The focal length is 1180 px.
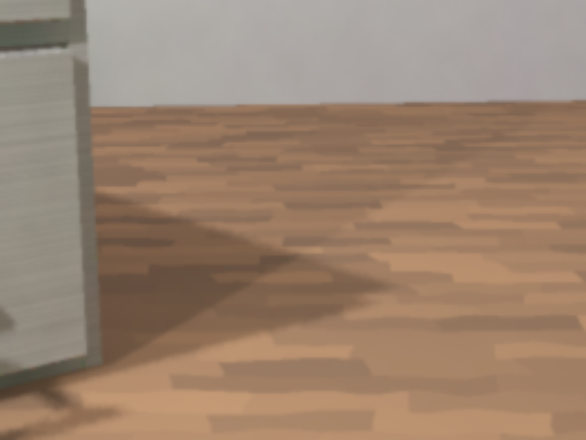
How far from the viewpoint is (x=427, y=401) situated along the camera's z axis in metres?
0.497

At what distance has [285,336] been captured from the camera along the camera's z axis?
0.575 m

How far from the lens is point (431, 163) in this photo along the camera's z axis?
101.1 cm

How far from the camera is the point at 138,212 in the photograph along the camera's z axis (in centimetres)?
83.8

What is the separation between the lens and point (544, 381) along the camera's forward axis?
519mm
